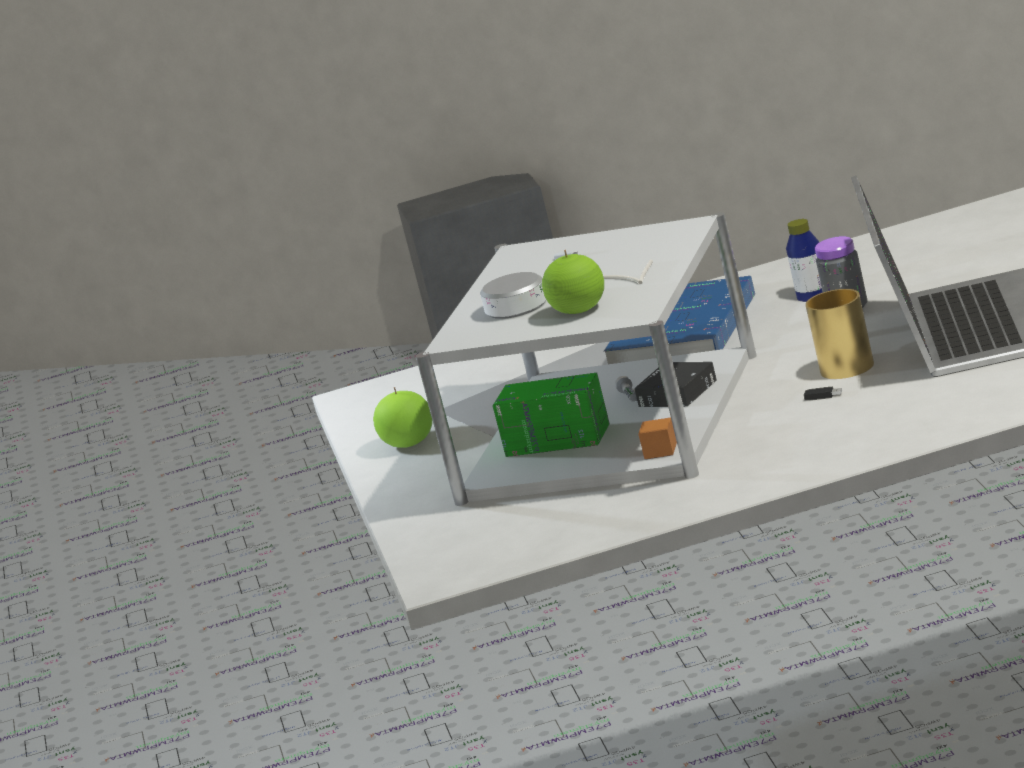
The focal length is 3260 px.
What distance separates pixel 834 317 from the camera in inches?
172.21

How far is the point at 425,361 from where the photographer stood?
4.24m

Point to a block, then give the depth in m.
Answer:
[657,438], 4.242 m

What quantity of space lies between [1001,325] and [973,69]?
262.9 centimetres

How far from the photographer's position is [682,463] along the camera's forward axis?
4.20 metres

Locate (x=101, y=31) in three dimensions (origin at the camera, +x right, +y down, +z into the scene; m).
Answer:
(-0.990, -0.850, 7.868)

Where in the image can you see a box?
(688, 380)

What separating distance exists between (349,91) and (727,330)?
312.7 centimetres

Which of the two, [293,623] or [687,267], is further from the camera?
[293,623]

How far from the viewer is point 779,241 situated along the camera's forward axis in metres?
7.33

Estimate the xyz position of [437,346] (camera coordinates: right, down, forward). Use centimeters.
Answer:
(-9.7, -4.9, 426.0)

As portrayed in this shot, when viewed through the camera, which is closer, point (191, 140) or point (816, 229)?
point (816, 229)

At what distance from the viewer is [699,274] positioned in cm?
744.8

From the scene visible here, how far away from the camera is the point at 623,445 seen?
432.3 cm

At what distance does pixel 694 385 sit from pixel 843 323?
0.22 metres

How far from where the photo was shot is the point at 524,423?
4.36m

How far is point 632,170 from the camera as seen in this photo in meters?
7.41

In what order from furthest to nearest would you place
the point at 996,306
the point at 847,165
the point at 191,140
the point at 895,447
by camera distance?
the point at 191,140 > the point at 847,165 > the point at 996,306 > the point at 895,447

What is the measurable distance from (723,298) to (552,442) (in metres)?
0.49
